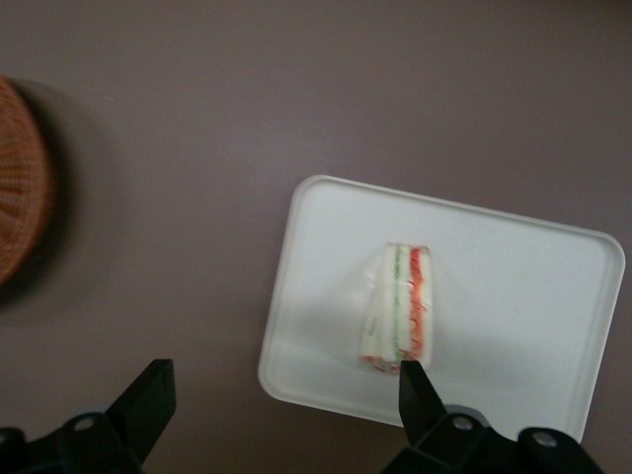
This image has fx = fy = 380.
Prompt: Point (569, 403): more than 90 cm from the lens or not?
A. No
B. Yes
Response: A

